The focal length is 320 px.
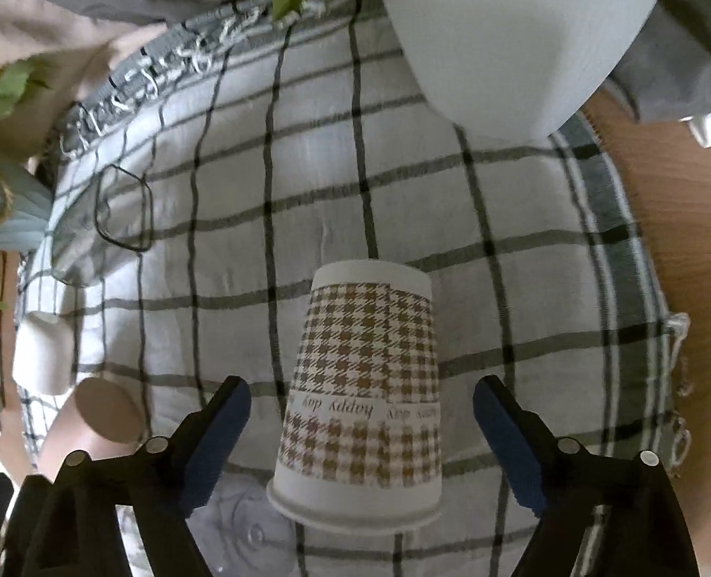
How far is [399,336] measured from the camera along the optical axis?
11.1 cm

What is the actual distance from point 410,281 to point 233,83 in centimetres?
23.6

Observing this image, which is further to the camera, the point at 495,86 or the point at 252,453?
the point at 252,453

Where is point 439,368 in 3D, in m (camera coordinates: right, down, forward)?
(0.041, 0.039, 0.151)

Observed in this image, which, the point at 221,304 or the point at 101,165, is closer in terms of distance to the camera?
the point at 221,304

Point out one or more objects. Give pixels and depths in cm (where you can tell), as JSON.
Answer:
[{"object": "paper cup", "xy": [364, 393], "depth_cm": 10.1}, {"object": "checked cloth", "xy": [512, 247], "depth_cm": 15.1}, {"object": "bare table", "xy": [694, 258]}, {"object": "white pot", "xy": [512, 24]}]

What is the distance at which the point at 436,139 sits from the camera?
17.1 cm

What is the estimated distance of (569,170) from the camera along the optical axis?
0.148 meters

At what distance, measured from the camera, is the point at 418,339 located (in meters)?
0.114

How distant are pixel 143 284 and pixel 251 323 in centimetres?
10.7

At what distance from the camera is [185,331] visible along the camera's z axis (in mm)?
189

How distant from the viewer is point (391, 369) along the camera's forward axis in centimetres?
10.5

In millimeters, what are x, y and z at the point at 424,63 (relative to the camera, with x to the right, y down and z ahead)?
(37, -122, 139)

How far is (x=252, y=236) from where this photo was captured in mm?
188

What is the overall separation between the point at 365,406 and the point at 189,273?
15.7 cm

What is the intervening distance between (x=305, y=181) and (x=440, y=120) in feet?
0.299

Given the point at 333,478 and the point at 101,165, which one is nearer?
the point at 333,478

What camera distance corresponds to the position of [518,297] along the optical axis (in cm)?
14.7
